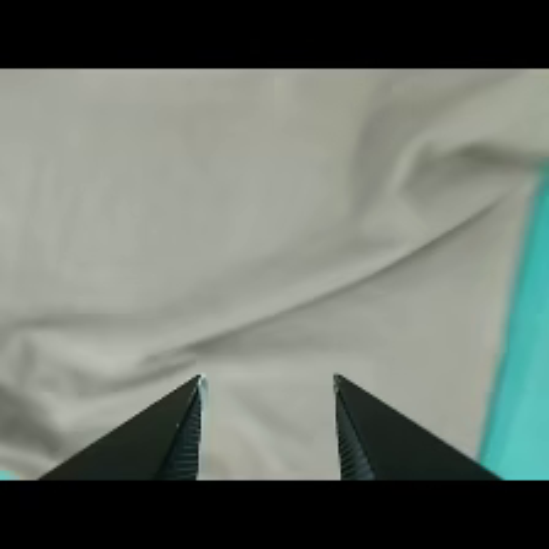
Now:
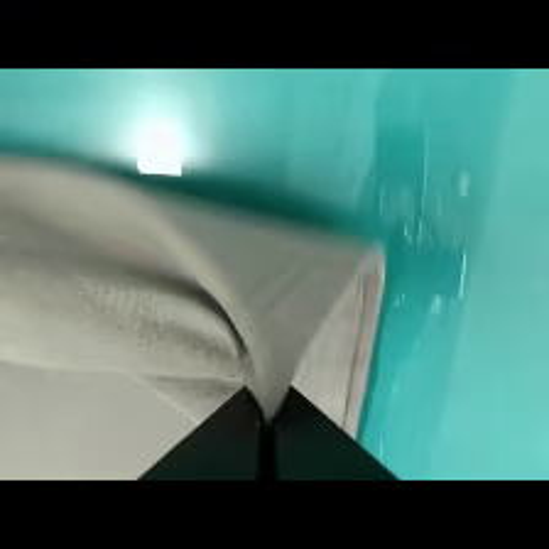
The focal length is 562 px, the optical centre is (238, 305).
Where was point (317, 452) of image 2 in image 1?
on the gripper
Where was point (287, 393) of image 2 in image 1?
on the gripper
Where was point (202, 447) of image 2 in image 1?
on the gripper
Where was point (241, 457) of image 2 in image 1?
on the gripper
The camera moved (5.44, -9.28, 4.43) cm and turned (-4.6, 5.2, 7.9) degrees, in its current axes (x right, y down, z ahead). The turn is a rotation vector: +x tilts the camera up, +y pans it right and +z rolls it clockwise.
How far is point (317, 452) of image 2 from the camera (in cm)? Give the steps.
Match in image 1: it moves with the camera, so can't triangulate
Depth ~ 11.5 cm
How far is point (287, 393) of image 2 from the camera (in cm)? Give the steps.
Match in image 1: it moves with the camera, so can't triangulate
Depth ~ 15.0 cm
